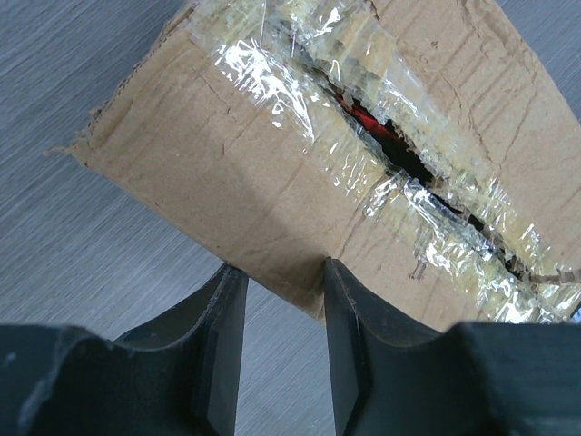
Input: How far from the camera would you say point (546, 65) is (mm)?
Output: 384
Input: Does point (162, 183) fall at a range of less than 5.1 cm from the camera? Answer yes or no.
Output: no
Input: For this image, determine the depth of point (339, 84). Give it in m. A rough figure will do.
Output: 0.12
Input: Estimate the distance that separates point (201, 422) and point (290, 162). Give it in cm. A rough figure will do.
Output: 8
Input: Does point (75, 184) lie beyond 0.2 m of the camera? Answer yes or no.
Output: yes
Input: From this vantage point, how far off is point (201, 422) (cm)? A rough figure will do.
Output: 8
